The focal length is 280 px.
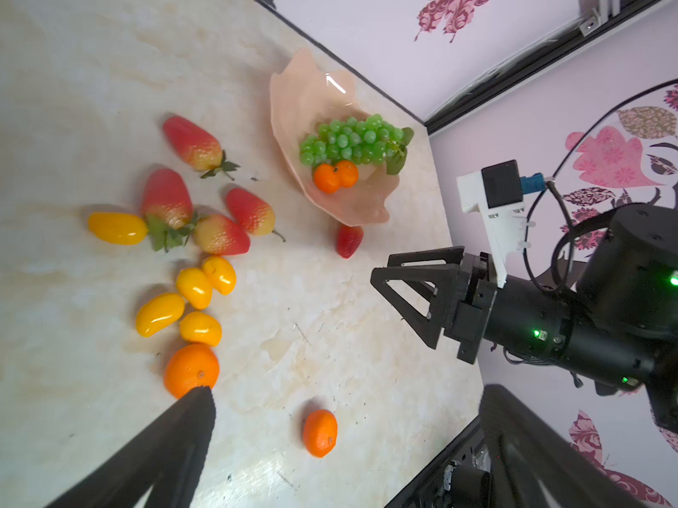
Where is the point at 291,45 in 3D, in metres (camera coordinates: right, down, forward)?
(-0.079, -0.330, 0.470)

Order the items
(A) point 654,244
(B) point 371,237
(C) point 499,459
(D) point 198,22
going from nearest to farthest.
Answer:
(C) point 499,459, (A) point 654,244, (D) point 198,22, (B) point 371,237

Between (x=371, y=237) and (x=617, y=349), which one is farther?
(x=371, y=237)

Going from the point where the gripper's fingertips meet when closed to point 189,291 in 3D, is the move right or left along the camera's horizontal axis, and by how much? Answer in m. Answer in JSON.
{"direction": "left", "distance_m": 0.137}

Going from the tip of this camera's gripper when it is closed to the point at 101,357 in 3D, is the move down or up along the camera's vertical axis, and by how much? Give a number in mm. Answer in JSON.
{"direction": "down", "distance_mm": 27}

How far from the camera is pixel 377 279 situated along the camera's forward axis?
26.4cm

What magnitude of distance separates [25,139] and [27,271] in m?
0.10

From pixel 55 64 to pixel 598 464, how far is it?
1031 millimetres

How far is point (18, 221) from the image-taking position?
206 mm

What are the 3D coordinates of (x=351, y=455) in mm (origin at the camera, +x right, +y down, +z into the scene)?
(17, 239, 368)

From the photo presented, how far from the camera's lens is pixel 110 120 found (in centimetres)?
26.0

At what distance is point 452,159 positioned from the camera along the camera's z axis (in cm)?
84.7

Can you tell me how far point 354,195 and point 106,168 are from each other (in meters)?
0.32

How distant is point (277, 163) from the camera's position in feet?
1.28

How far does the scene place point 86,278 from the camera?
0.23 meters

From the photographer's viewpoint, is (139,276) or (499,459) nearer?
(499,459)

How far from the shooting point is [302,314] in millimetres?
362

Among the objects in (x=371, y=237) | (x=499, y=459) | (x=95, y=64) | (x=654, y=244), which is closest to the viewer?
(x=499, y=459)

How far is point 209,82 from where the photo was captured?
343 mm

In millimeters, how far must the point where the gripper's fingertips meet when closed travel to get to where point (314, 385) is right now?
276

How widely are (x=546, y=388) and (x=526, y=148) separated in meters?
0.55

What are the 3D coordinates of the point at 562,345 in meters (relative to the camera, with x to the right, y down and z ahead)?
(0.165, 0.063, 0.209)

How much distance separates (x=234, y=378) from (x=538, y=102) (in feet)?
2.87

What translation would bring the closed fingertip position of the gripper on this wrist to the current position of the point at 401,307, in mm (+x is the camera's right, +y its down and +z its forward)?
(55, -2, 159)

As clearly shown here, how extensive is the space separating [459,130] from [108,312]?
90.6 cm

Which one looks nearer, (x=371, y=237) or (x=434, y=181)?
(x=371, y=237)

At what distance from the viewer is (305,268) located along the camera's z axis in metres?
0.38
